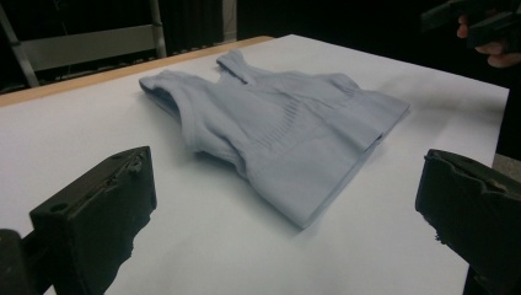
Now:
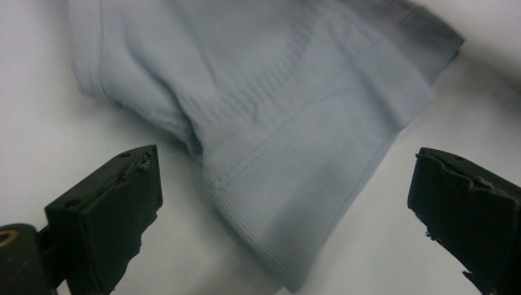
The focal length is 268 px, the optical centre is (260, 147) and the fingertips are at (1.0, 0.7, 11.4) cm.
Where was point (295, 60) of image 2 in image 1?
[289, 123]
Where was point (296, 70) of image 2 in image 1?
[291, 128]
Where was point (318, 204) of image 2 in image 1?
[313, 188]
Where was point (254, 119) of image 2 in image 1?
[270, 149]
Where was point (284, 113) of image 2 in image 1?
[287, 147]
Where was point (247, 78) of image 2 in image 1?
[264, 133]
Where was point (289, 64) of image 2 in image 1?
[286, 126]
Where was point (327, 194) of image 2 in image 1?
[319, 185]
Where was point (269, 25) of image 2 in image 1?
[272, 110]
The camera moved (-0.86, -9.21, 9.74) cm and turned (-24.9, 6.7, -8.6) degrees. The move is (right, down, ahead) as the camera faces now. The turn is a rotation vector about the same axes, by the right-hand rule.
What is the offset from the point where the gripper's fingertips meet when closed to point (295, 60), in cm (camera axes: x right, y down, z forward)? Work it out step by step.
Match in image 1: (289, 123)
Lens distortion: small
Corrected for the turn = (289, 123) rotated by (24.9, -6.7, 8.6) degrees = (272, -4)
Parallax in y = -4 - 60 = -64 px
Pixels from centre = -4 - 147 = -151 px
Depth = (focal length * move down - pixels from centre * move ahead) / parallax = (268 * (-9.21) - (-151) * 9.74) / (-64) = (-2468.28 - (-1470.74)) / (-64) = -997.54 / (-64) = 15.6 cm
Right of the camera = (x - centre x) * depth / focal length = (295 - 260) * 15.6 / 268 = 2.0 cm
Down from the camera = (y - centre y) * depth / focal length = (60 - 147) * 15.6 / 268 = -5.1 cm
Offset = (right, down, depth) - fingertips = (2.0, -5.1, 15.6) - (1.0, 0.7, 11.4) = (1.0, -5.8, 4.2) cm
Would the fingertips close on that exact spot? no
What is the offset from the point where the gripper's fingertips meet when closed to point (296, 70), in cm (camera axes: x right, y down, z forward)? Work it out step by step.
Match in image 1: (291, 128)
Lens distortion: small
Corrected for the turn = (291, 128) rotated by (24.9, -6.7, 8.6) degrees = (274, 3)
Parallax in y = 3 - 70 = -67 px
Pixels from centre = 3 - 147 = -144 px
Depth = (focal length * move down - pixels from centre * move ahead) / parallax = (268 * (-9.21) - (-144) * 9.74) / (-67) = (-2468.28 - (-1402.56)) / (-67) = -1065.72 / (-67) = 15.9 cm
Right of the camera = (x - centre x) * depth / focal length = (296 - 260) * 15.9 / 268 = 2.1 cm
Down from the camera = (y - centre y) * depth / focal length = (70 - 147) * 15.9 / 268 = -4.6 cm
Offset = (right, down, depth) - fingertips = (2.1, -4.6, 15.9) - (1.0, 0.7, 11.4) = (1.1, -5.3, 4.5) cm
Would the fingertips close on that exact spot? no
